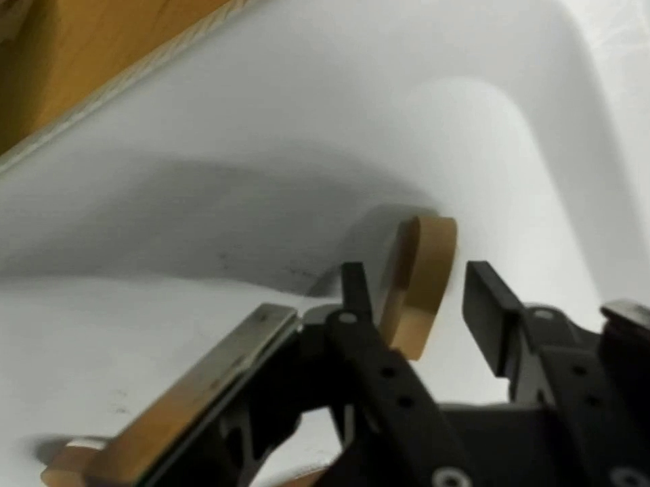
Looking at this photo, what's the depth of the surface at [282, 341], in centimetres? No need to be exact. 12 cm.
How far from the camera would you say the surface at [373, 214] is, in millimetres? 168 mm.
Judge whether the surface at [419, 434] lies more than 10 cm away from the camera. No.
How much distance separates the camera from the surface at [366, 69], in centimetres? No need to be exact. 15 cm.
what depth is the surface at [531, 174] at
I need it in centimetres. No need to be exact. 16 cm.
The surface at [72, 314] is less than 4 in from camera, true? No.
